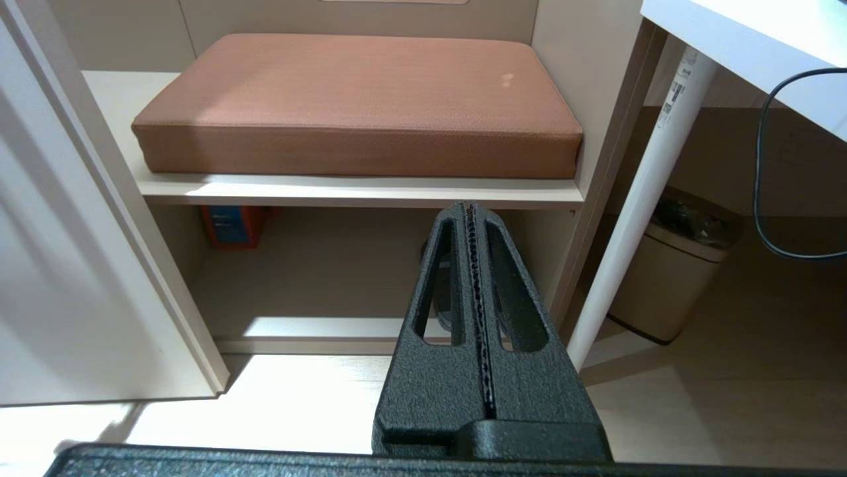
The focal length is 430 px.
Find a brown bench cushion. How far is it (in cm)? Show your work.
Pixel: (333, 105)
Opposite edges: (151, 102), (568, 108)
Size in pixels = sqrt((568 - 151)^2 + (108 - 102)^2) = 417 px
Real size: about 64.4 cm
Distance from the camera = focal length * real size / size in pixels = 430 * 64.4 / 417 = 66.4 cm
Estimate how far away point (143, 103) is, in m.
0.85
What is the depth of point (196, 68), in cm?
74.8
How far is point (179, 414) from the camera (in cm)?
79.4
